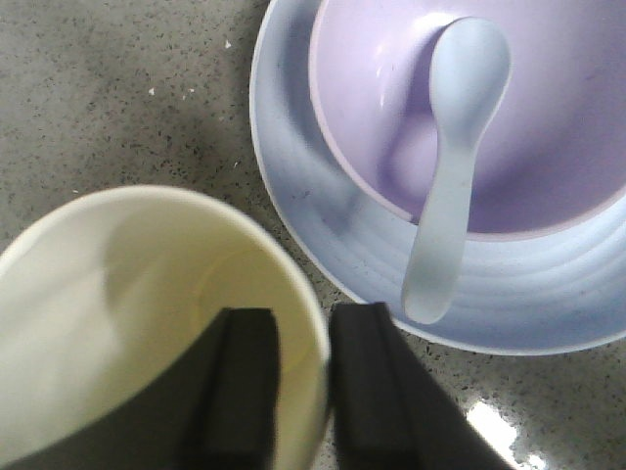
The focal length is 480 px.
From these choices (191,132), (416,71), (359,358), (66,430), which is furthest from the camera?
(191,132)

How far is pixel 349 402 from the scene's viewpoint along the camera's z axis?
0.256 feet

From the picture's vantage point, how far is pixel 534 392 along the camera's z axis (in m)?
0.227

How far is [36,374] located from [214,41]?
189 millimetres

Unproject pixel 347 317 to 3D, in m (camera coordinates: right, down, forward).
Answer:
(0.010, 0.022, 0.104)

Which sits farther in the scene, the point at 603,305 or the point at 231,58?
the point at 231,58

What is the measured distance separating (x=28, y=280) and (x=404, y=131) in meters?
0.170

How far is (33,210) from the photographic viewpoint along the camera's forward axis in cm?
26.4

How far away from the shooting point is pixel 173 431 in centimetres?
6.5

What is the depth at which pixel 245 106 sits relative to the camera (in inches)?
10.05

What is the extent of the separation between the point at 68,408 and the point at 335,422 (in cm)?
9.6

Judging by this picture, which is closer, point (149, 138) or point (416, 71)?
point (416, 71)

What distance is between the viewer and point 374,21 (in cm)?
22.0

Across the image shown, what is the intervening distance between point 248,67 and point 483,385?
197 millimetres

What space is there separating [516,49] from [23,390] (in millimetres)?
231

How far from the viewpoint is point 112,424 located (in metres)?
0.066

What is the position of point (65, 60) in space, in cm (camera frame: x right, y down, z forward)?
(-13.1, -8.6, 27.1)

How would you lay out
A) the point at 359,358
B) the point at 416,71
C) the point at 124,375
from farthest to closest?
the point at 416,71, the point at 124,375, the point at 359,358

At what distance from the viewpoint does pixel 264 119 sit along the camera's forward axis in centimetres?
22.5

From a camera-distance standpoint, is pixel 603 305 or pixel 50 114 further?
pixel 50 114

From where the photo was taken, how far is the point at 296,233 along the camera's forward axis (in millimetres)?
217

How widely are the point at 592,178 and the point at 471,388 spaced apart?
110 millimetres

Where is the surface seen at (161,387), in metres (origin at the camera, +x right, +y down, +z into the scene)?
(-0.022, 0.027, 0.076)
